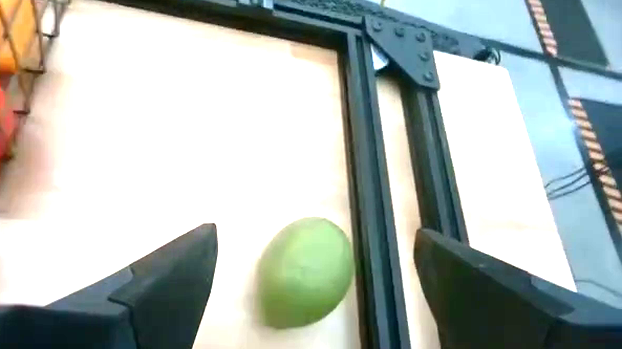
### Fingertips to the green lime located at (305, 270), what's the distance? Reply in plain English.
Around 5.9cm, I'd say.

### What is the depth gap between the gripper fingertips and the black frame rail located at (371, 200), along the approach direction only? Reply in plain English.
10.1cm ahead.

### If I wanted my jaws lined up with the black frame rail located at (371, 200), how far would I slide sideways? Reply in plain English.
I'd say 4.2cm to the right.

